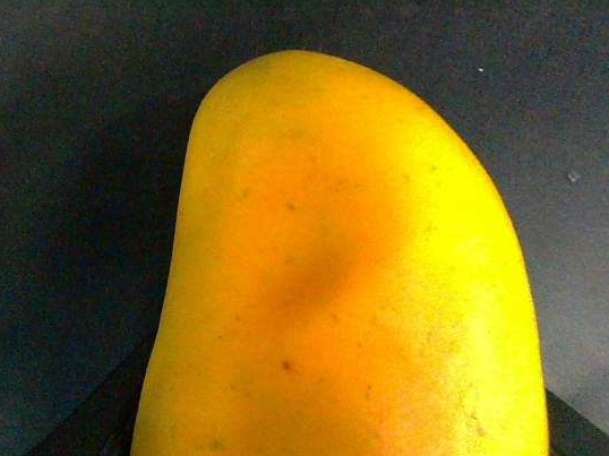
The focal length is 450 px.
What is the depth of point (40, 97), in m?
0.12
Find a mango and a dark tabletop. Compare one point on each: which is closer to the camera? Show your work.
Mango: at (348, 287), depth ≈ 5.9 cm
Dark tabletop: at (9, 118), depth ≈ 12.1 cm
Depths: 5.9 < 12.1
Answer: mango
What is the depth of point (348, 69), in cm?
7.1
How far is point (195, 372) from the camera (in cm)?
6.1
